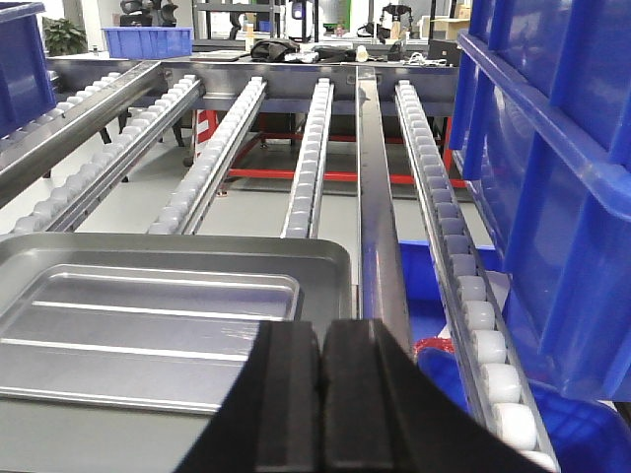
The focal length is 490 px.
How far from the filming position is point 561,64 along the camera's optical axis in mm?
344

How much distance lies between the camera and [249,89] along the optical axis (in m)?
1.00

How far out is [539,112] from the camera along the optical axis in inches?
13.85

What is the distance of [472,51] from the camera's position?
545 mm

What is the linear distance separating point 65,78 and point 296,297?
97.2 centimetres

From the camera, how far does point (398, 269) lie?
0.45m

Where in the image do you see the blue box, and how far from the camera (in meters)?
(553, 176), 0.359 meters

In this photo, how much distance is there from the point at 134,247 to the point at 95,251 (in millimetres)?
34

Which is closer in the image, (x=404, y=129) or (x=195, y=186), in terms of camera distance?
(x=195, y=186)

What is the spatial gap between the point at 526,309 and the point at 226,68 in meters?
0.85

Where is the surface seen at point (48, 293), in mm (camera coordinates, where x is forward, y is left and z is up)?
(417, 226, -62)

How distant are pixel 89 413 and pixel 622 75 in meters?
0.38

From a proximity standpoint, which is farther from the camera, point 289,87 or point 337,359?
point 289,87

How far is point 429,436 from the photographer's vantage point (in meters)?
0.07

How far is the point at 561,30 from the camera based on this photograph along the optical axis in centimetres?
36.9

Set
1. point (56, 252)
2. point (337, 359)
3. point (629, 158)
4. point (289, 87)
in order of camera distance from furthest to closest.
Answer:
point (289, 87)
point (56, 252)
point (629, 158)
point (337, 359)

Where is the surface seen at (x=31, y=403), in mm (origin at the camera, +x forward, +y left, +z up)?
(320, 185, -120)

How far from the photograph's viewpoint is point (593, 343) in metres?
0.30
